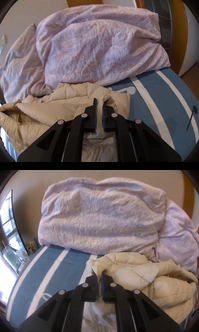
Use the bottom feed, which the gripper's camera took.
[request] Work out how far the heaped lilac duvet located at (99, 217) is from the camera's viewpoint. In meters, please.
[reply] about 0.262 m
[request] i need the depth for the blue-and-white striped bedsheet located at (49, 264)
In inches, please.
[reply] about 10.2 in
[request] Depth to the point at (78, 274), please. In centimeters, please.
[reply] about 24.4 cm
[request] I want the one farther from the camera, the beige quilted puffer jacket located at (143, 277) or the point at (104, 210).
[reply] the point at (104, 210)
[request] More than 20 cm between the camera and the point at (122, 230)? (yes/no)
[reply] yes
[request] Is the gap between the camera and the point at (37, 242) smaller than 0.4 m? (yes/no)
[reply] no
